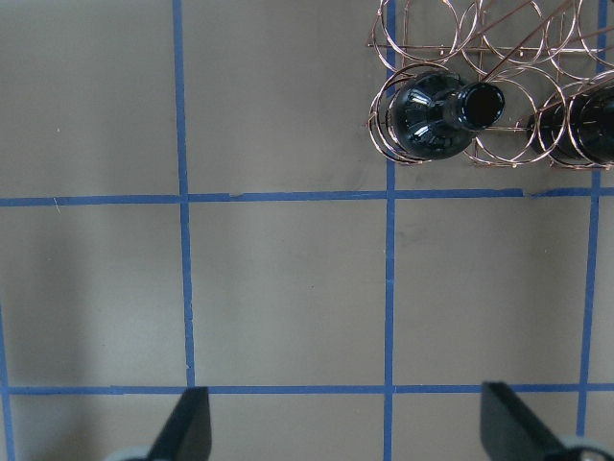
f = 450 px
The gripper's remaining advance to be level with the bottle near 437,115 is 18.4cm.
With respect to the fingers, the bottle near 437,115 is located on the right.
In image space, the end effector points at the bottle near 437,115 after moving up.
